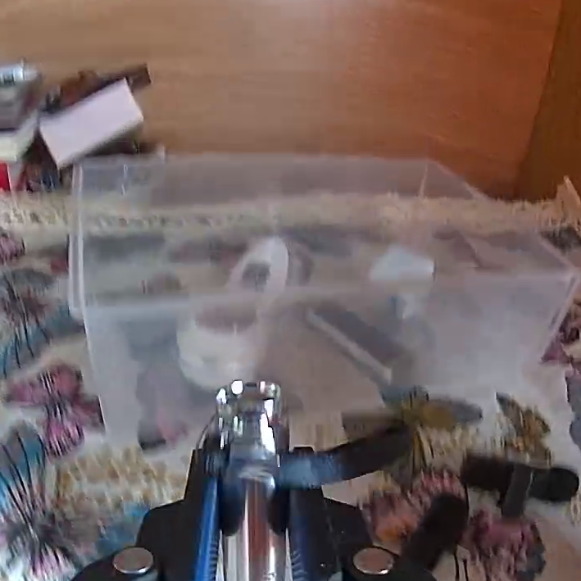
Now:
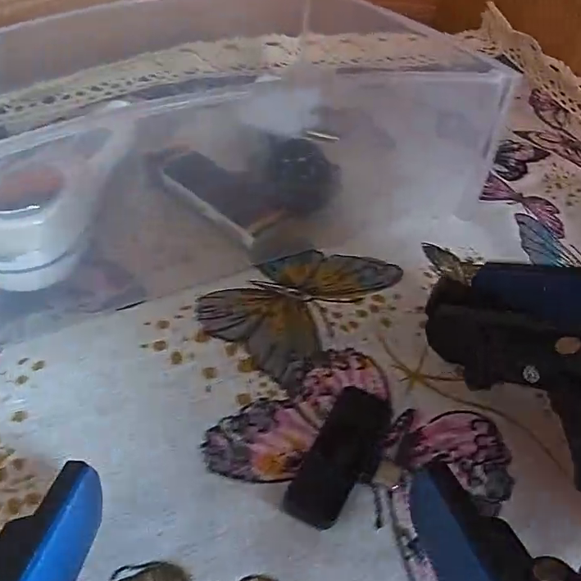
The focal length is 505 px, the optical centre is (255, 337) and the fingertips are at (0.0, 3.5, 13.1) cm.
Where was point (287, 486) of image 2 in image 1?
[399, 550]
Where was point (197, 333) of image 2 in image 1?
[342, 438]
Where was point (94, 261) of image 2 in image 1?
[265, 375]
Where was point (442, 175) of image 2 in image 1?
[516, 344]
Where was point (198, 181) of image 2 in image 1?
[342, 325]
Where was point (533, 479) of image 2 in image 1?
[557, 563]
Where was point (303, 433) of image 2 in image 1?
[411, 518]
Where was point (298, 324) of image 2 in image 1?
[411, 442]
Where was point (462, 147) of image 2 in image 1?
[534, 325]
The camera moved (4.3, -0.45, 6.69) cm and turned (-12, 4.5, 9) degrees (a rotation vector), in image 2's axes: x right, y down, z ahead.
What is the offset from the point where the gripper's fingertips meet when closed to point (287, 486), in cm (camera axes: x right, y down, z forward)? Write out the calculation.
Same point in image 1: (399, 550)
Lens distortion: too large to triangulate
Depth by eye ~ 13.1 cm
Right of the camera = (x - centre x) * depth / focal length = (287 - 255) * 13.1 / 505 = 0.8 cm
Down from the camera = (y - centre y) * depth / focal length = (486 - 337) * 13.1 / 505 = 3.9 cm
Offset = (right, down, depth) - fingertips = (0.8, 3.9, 13.1) - (0.0, 3.5, 13.1) = (0.8, 0.4, 0.0) cm
Is that point where the fingertips would close? yes
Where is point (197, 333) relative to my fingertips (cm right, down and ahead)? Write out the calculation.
Same point in image 1: (342, 438)
Lens distortion: small
With the camera's turn undone = (342, 438) rotated by (12, -4.5, -9) degrees = (307, 319)
Shift in x = 307 - 197 = 110 px
Pixels from centre = 307 - 255 = 52 px
Depth = (focal length * move right - pixels from centre * move ahead) / shift = (505 * 4.3 - 52 * 6.69) / 110 = (2171.5 - 347.88) / 110 = 1823.62 / 110 = 16.6 cm
Right of the camera = (x - centre x) * depth / focal length = (197 - 255) * 16.6 / 505 = -1.9 cm
Down from the camera = (y - centre y) * depth / focal length = (333 - 337) * 16.6 / 505 = -0.1 cm
Offset = (right, down, depth) - fingertips = (-1.9, -0.1, 16.6) - (0.0, 3.5, 13.1) = (-1.9, -3.6, 3.5) cm
Is that point where the fingertips would close? no
